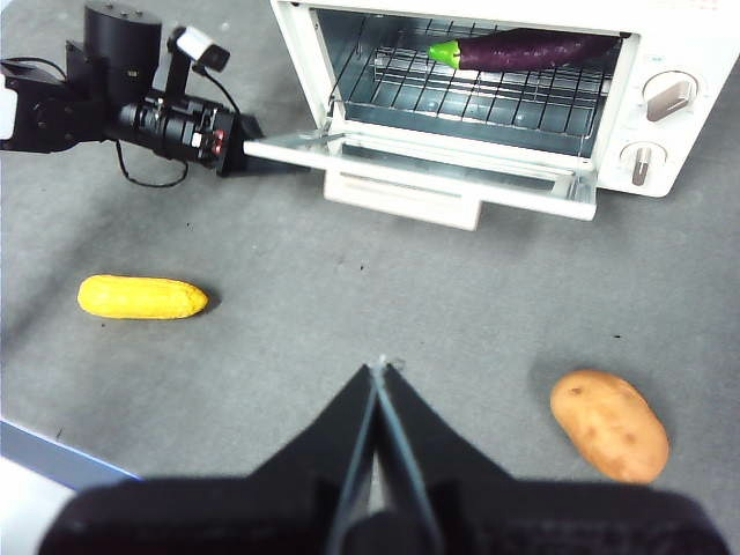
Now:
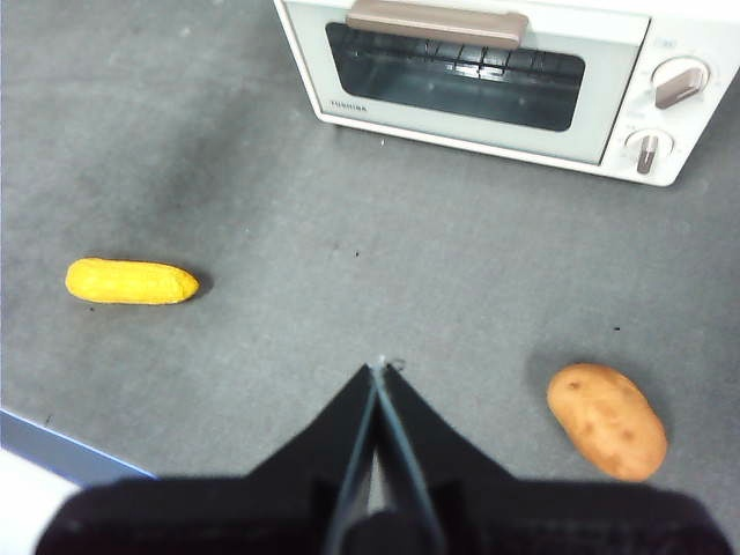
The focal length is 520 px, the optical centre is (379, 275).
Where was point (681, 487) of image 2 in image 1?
[685, 491]
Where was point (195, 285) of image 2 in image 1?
[205, 299]
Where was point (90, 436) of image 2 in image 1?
[101, 449]
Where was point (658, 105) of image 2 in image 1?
[650, 118]
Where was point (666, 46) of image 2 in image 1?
[655, 62]
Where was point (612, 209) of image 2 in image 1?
[609, 221]
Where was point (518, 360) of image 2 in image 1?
[521, 368]
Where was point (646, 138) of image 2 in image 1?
[640, 150]
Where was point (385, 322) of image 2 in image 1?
[390, 333]
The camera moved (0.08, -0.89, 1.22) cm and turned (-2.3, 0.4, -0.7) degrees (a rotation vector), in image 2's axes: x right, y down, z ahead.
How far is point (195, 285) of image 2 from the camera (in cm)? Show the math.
Same point in image 1: (205, 299)
Lens distortion: small
With the camera's turn undone = (205, 299) rotated by (2.3, -0.4, 0.7) degrees = (201, 276)
Disparity in y = 276 - 285 = -9 px, too small to triangulate
Depth by eye: about 51.6 cm
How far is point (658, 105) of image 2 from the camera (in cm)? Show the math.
Same point in image 1: (650, 118)
Lens distortion: small
With the camera's turn undone = (650, 118) rotated by (2.3, -0.4, 0.7) degrees = (651, 99)
Disparity in x = 651 - 658 = -7 px, too small to triangulate
Depth by eye: about 38.3 cm
